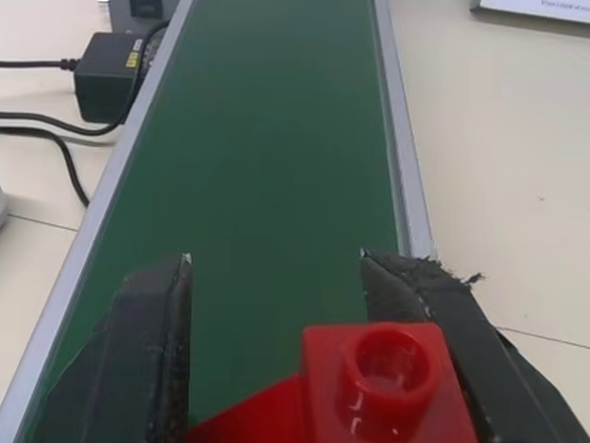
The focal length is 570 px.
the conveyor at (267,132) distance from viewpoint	7.8 inches
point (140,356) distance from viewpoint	2.7 inches
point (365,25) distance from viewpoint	10.6 inches
